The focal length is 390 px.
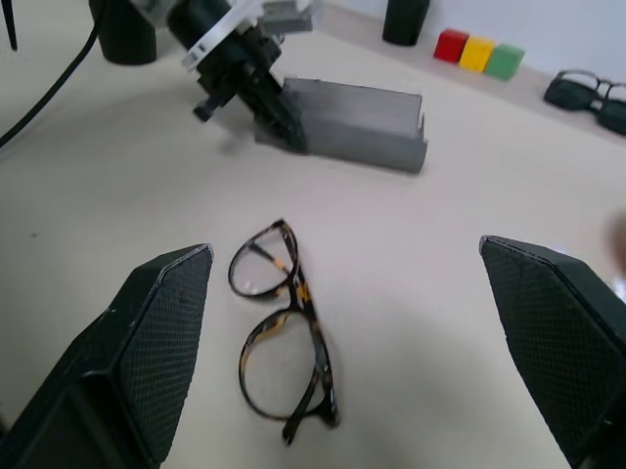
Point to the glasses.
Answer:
(283,331)

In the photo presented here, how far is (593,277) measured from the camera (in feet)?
0.23

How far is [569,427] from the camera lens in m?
0.07

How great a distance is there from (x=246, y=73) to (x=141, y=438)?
0.28m

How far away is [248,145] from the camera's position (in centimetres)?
35.3

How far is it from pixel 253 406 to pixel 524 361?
0.13m

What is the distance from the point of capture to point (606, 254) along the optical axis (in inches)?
11.34

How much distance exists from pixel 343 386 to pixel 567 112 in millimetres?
529

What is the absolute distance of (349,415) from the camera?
181 mm

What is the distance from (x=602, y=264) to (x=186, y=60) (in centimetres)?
33.8

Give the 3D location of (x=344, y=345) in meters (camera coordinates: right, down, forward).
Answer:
(0.019, 0.061, 0.209)

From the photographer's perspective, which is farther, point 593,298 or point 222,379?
point 222,379

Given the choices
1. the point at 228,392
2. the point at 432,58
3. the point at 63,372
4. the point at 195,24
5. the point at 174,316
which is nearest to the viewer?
the point at 63,372

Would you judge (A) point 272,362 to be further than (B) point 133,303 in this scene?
Yes

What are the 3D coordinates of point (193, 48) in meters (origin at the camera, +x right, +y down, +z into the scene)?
(-0.084, -0.133, 0.276)

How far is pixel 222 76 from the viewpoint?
0.979 ft

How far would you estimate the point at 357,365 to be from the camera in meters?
0.20

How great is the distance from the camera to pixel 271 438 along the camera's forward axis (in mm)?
170
